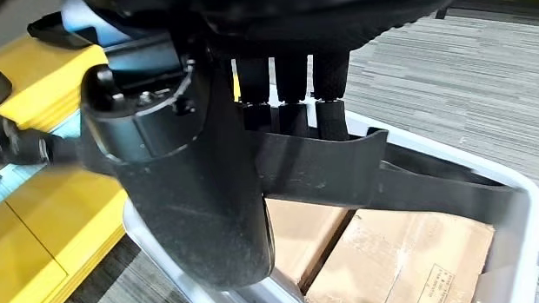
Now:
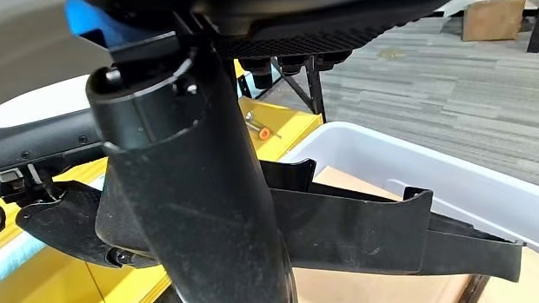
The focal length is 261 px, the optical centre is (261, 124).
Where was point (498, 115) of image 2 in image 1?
[405, 76]
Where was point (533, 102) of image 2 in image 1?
[432, 65]
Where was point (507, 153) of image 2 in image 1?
[407, 108]
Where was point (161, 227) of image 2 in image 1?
on the gripper
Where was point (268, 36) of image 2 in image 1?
on the gripper
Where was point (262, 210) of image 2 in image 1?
on the gripper
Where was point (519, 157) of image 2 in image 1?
[415, 111]
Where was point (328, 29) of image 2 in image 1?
on the gripper
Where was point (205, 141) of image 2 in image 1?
on the gripper
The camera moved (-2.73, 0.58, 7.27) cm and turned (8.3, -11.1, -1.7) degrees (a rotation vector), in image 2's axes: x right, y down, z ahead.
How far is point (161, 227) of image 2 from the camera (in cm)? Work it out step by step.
In image 1: it moves with the camera, so can't triangulate
Depth by eye ≈ 6.3 cm
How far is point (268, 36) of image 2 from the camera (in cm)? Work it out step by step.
In image 1: it moves with the camera, so can't triangulate
Depth by eye ≈ 6.8 cm
